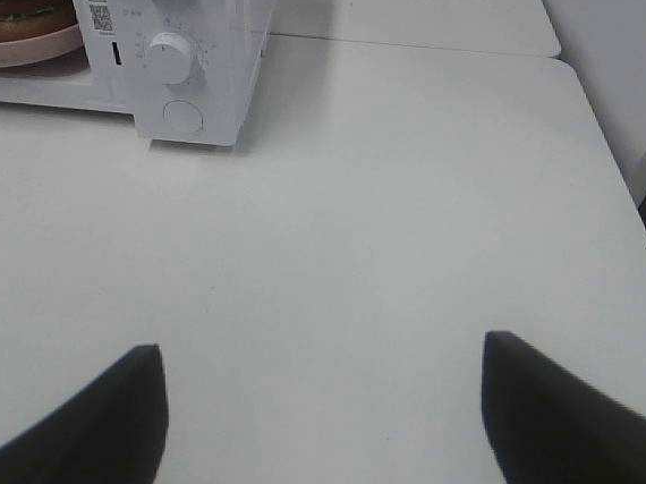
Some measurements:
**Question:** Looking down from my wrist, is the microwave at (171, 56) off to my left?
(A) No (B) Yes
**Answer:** (B)

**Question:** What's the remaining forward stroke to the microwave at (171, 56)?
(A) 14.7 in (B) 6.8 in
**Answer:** (A)

